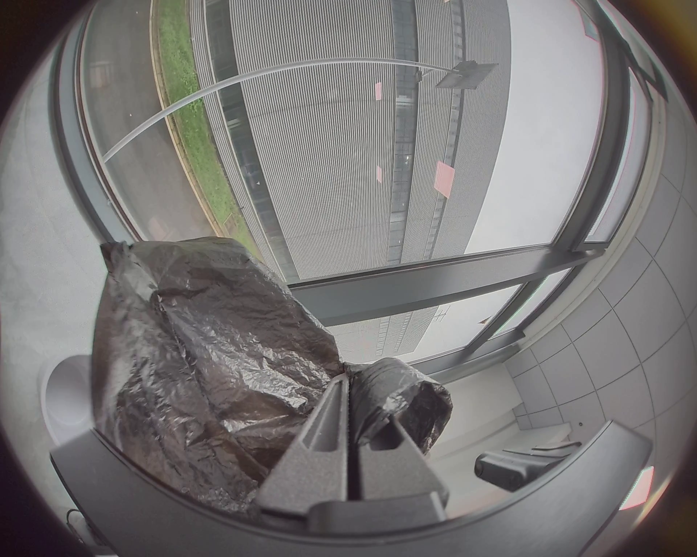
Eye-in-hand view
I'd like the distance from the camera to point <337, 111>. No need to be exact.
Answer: 13 inches
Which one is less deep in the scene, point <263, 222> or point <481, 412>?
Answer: point <263, 222>
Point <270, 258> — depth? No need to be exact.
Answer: 23 inches
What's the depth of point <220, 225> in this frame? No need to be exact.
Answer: 18 inches
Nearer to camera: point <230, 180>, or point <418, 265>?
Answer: point <230, 180>
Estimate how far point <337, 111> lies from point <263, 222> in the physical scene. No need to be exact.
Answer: 14 inches
